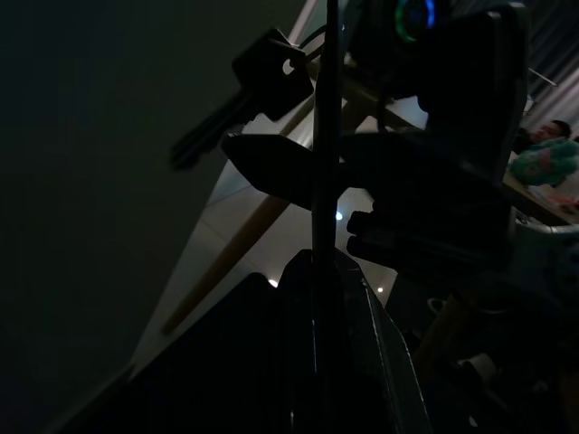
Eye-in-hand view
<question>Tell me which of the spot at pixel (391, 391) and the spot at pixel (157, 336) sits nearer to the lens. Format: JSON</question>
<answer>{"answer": "spot at pixel (391, 391)"}</answer>
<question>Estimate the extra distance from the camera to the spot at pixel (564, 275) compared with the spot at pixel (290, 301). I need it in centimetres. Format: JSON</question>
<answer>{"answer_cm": 14.9}</answer>
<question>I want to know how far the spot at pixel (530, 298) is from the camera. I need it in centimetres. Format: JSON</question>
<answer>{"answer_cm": 23.7}</answer>
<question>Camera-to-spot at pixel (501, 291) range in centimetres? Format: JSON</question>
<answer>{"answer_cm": 24.0}</answer>
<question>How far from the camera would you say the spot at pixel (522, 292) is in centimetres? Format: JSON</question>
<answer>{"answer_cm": 23.5}</answer>
